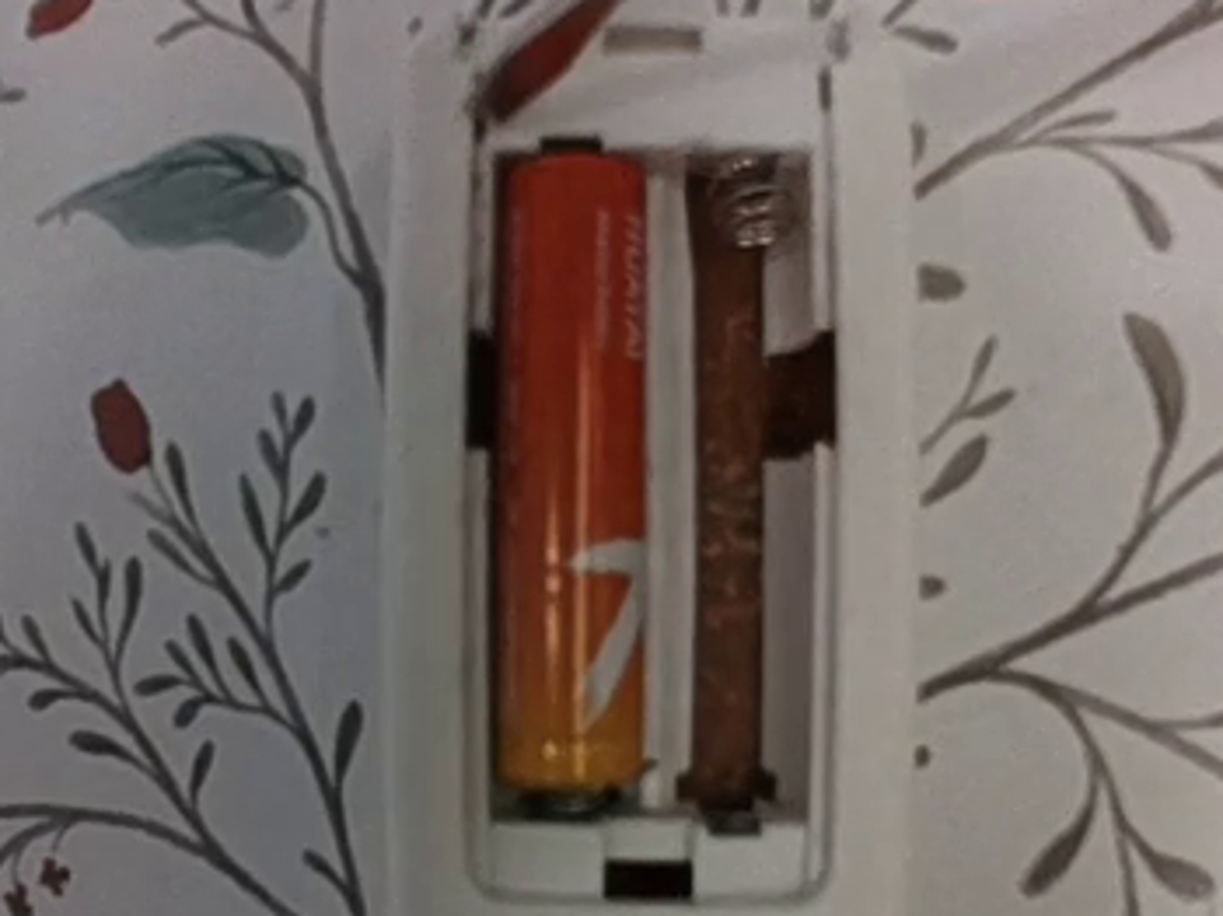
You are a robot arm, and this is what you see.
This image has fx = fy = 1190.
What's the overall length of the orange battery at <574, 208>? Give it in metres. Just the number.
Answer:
0.044
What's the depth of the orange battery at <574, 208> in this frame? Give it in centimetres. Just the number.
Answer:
7.6
